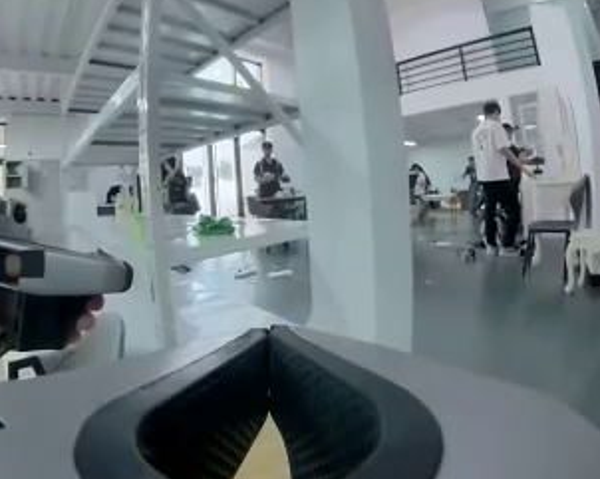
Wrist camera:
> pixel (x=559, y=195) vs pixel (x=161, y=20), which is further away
Pixel (x=559, y=195)
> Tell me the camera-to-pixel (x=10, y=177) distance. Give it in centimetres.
316 centimetres
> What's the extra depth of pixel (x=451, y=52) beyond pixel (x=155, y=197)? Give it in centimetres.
399 centimetres
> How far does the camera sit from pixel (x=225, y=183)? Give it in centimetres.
470 centimetres
